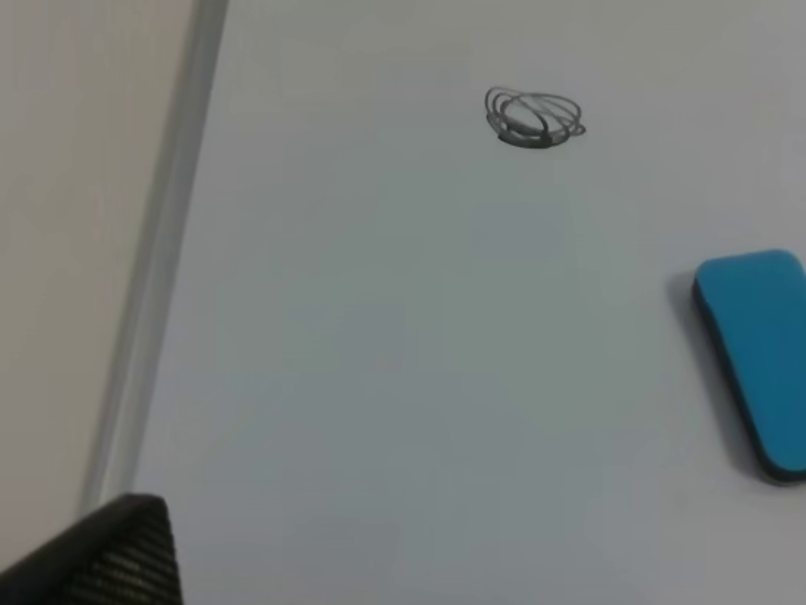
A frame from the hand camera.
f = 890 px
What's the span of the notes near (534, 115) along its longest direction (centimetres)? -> 6.4 centimeters
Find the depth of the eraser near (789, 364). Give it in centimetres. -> 45.5 centimeters
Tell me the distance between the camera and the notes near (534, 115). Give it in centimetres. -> 57.4 centimeters
